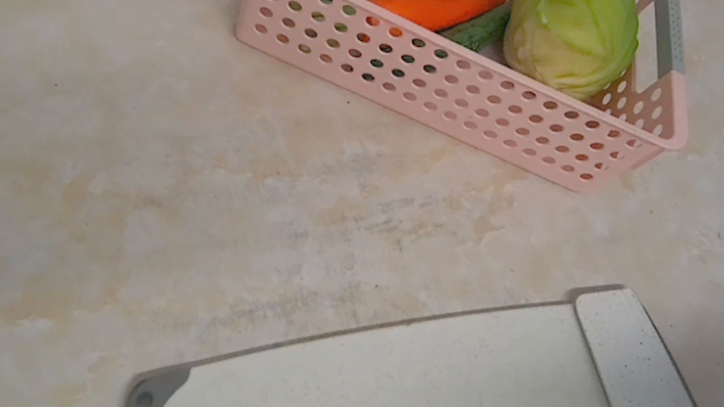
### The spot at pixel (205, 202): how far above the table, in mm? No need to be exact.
0 millimeters

